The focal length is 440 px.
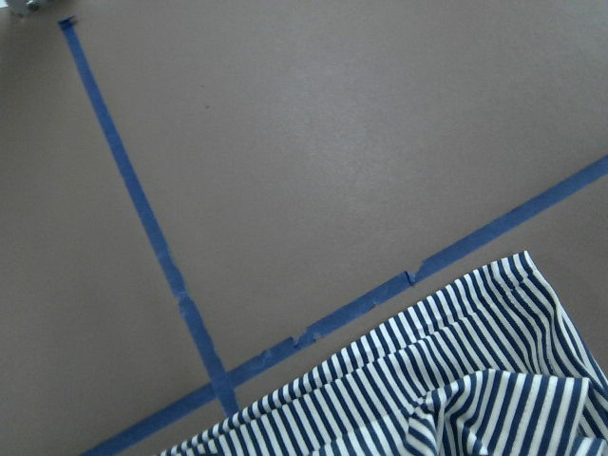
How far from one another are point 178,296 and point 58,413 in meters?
0.094

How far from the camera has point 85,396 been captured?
25.6 centimetres

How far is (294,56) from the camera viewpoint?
33.7 centimetres

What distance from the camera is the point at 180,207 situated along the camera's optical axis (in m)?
0.299

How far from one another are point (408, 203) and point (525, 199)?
0.231ft

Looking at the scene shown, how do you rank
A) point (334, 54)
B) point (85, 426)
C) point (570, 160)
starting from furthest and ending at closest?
1. point (334, 54)
2. point (570, 160)
3. point (85, 426)

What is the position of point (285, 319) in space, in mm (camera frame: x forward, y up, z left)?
(260, -55, 12)

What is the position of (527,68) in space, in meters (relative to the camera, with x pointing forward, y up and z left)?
(0.304, 0.110, -0.154)

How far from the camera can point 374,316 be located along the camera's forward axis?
0.829ft

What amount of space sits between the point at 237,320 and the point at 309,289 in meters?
0.047

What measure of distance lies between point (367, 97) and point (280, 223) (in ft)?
0.369

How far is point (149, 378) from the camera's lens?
0.837 feet

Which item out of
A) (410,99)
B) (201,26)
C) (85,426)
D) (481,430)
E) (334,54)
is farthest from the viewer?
(201,26)

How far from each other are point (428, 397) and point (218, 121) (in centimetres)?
23.1

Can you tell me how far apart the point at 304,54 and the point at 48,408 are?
0.962 ft

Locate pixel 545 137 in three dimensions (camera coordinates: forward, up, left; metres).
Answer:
(0.283, 0.058, -0.155)

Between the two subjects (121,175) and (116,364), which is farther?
(121,175)

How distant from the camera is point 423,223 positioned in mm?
271

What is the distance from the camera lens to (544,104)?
0.292 meters

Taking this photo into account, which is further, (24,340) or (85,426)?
(24,340)

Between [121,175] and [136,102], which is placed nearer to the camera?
[121,175]

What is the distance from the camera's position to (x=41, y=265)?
0.973 ft

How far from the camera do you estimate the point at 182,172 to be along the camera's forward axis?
1.018ft
